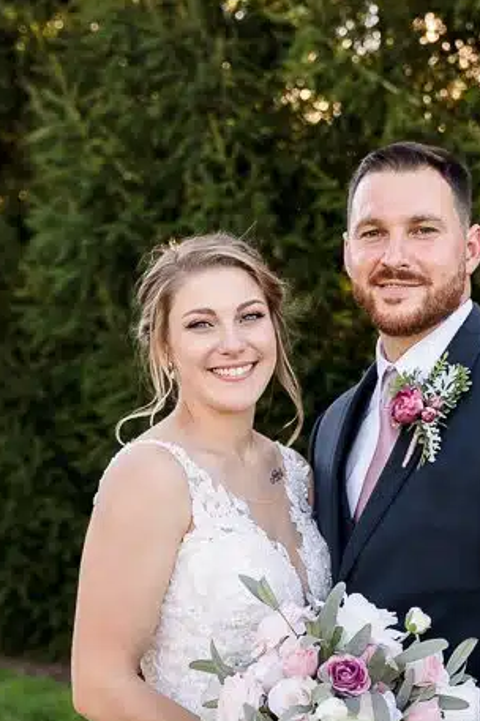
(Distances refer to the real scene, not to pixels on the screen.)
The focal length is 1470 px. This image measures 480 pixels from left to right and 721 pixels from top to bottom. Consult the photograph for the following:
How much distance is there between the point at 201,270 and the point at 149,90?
5.56 metres

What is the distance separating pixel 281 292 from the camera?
3269 millimetres

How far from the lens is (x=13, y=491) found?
9.67 meters

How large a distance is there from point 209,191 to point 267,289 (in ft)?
15.5

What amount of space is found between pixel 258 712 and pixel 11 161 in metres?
9.88

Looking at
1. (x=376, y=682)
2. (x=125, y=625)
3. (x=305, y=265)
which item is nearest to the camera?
(x=376, y=682)

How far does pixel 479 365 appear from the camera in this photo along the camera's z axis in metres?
2.82

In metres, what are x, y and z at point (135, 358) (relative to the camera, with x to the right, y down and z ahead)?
(-0.59, 0.00, 8.39)

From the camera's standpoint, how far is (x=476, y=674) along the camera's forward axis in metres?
2.71

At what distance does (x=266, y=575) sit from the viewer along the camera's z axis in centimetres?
286

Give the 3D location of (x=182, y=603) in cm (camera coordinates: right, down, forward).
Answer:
(-11, 48, 286)

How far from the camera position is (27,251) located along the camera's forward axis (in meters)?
9.61

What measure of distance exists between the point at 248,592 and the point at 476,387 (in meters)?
0.59

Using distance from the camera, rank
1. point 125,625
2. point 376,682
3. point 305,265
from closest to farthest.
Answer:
point 376,682, point 125,625, point 305,265

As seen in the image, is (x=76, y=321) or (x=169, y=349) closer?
(x=169, y=349)

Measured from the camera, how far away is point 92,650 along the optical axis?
2.81 m

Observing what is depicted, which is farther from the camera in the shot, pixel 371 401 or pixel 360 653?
pixel 371 401

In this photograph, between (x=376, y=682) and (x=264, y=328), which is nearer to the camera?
(x=376, y=682)

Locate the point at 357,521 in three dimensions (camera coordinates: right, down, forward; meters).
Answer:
(0.23, 0.32, 2.88)

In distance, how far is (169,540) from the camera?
2862 mm

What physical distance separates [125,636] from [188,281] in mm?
765

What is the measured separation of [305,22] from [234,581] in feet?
15.7

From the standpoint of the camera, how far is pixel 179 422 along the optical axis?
3.15 meters
